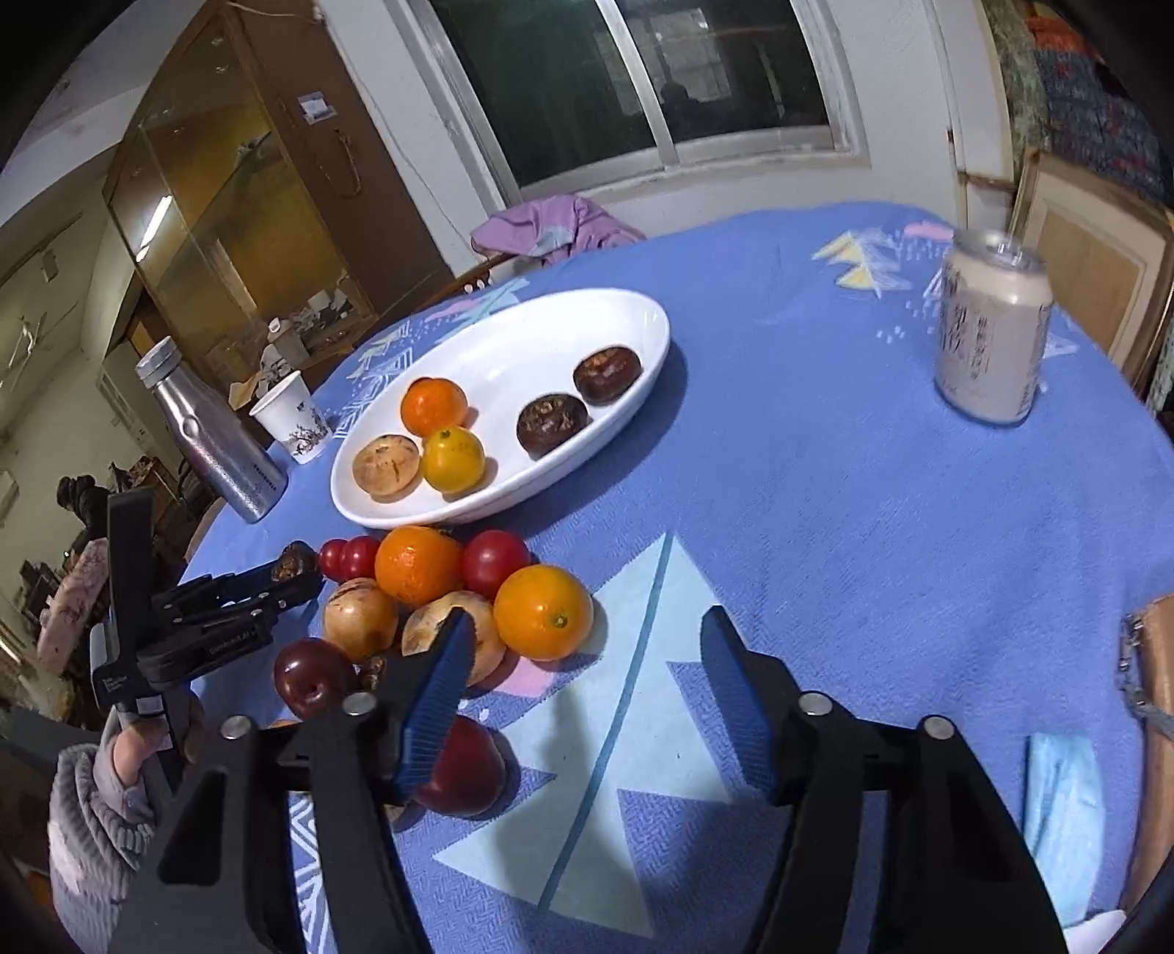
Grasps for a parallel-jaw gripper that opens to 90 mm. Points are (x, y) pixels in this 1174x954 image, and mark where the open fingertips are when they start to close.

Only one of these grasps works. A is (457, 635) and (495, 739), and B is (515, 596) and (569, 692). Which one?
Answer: B

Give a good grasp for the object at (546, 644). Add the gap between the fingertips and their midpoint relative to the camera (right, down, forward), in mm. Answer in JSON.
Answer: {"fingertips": [[503, 678], [610, 583]], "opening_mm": 59, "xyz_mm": [-13, 52, 175]}

